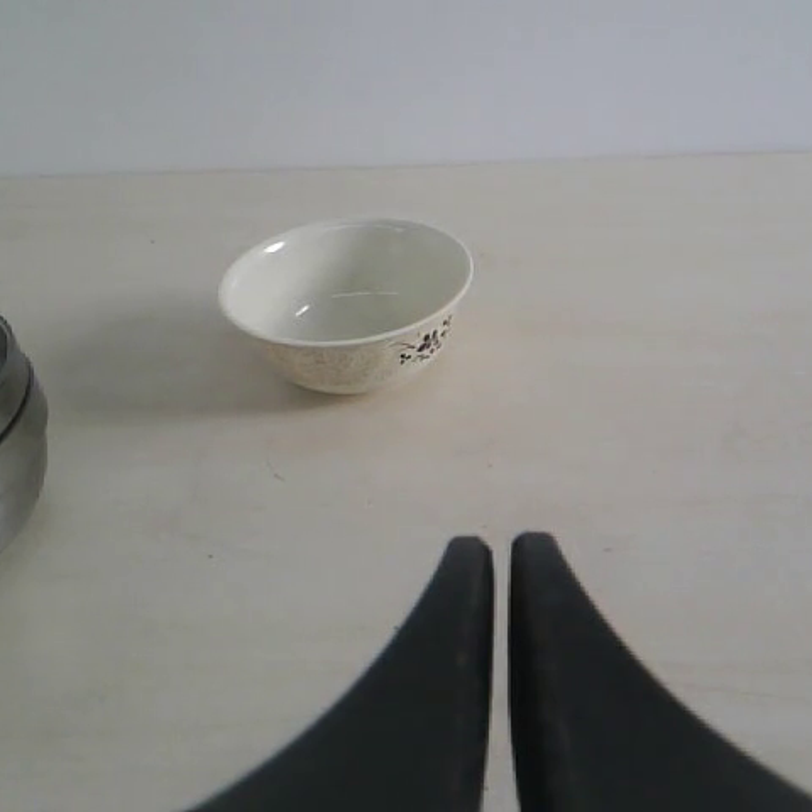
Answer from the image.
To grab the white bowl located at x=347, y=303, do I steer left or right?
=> left
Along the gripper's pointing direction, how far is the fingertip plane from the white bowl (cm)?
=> 35.5
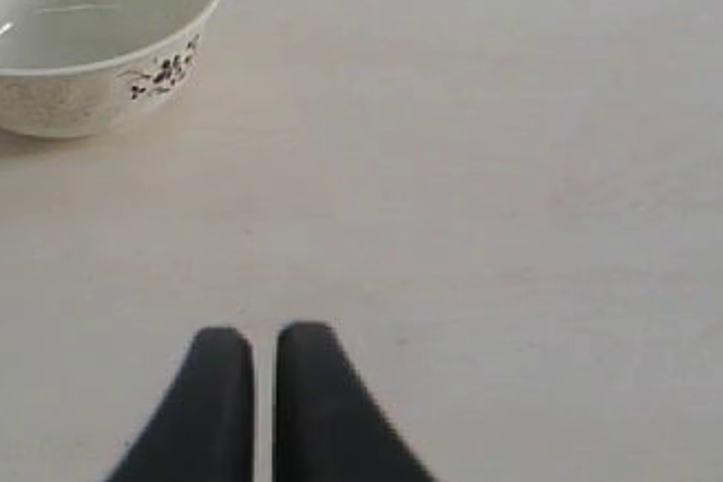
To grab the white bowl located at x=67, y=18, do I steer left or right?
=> left
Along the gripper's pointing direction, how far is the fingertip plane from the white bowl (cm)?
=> 35.7
